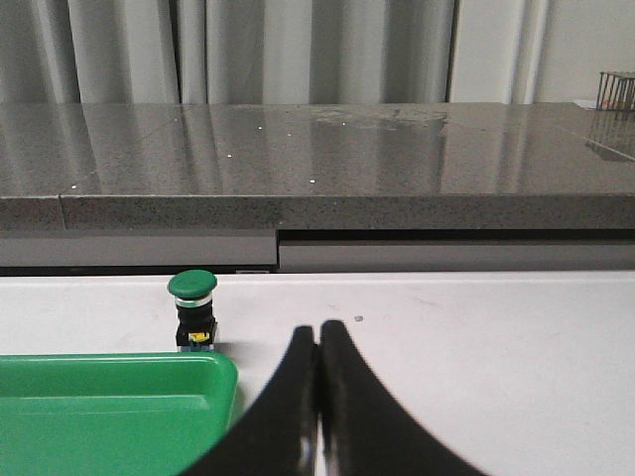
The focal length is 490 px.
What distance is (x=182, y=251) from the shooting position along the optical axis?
561mm

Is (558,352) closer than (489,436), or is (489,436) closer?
(489,436)

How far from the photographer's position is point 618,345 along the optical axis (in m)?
0.449

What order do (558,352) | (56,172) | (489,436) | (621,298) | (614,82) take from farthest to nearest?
(614,82)
(56,172)
(621,298)
(558,352)
(489,436)

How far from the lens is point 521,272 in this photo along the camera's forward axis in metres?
0.579

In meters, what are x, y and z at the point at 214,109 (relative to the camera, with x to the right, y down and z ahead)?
(-0.207, -0.243, 1.018)

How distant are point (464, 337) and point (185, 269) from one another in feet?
1.042

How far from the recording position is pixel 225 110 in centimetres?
100.6

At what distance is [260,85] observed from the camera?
1.117m

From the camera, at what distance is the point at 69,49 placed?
1.055m

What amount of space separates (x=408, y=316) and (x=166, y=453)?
0.255m

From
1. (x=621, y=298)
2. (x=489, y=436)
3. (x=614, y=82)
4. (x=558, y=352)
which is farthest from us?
(x=614, y=82)

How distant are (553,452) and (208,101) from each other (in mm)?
944

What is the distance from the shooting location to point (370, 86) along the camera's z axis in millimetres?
1079

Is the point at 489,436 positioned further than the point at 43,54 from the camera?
No

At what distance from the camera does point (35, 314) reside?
49.0 centimetres

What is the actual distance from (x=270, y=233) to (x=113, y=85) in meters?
0.747

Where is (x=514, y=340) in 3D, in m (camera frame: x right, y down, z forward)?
(0.185, 0.105, 0.455)

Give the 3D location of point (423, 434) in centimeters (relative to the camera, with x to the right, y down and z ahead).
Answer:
(1.5, 3.0, 7.0)

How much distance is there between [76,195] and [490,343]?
1.452 feet

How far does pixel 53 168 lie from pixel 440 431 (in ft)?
1.781

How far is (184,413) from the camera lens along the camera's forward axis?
0.372 metres

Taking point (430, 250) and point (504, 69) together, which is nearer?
point (430, 250)
